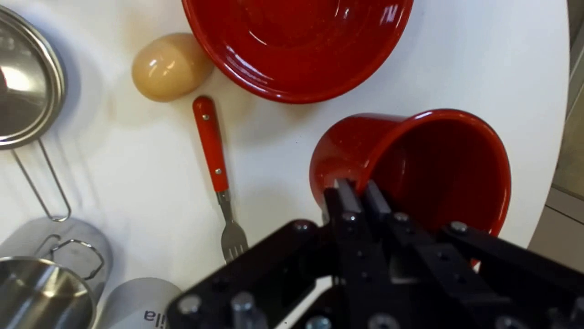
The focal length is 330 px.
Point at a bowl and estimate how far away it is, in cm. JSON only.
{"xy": [297, 49], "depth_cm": 29.1}
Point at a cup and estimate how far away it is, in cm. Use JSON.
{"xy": [430, 156], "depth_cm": 21.4}
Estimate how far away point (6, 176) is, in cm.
28.3
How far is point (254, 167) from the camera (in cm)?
32.4
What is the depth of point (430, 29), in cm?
31.2
